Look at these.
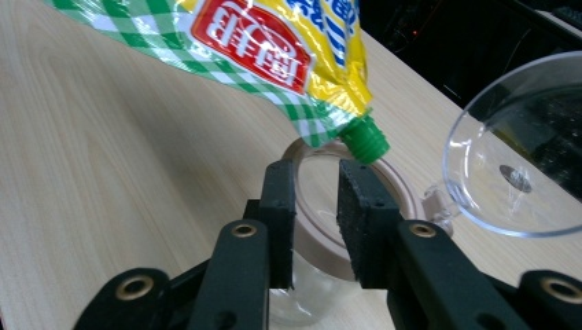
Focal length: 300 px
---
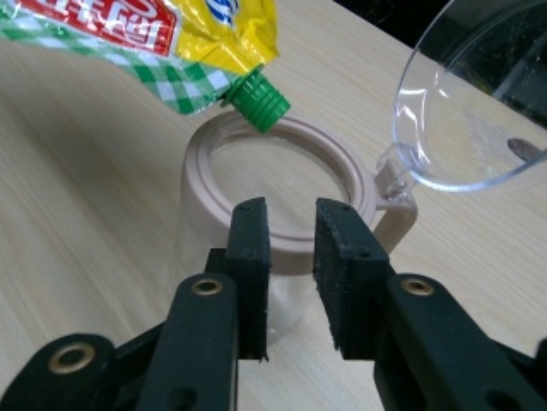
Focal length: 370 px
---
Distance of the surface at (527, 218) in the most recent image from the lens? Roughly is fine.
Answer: About 13 inches
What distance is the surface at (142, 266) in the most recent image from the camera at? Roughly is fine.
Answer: About 8 inches
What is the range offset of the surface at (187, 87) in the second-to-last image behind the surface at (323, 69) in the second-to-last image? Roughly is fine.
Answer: About 7 inches
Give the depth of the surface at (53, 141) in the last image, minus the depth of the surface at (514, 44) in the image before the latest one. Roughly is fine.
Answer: -53 inches
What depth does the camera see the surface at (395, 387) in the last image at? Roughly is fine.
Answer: About 3 inches
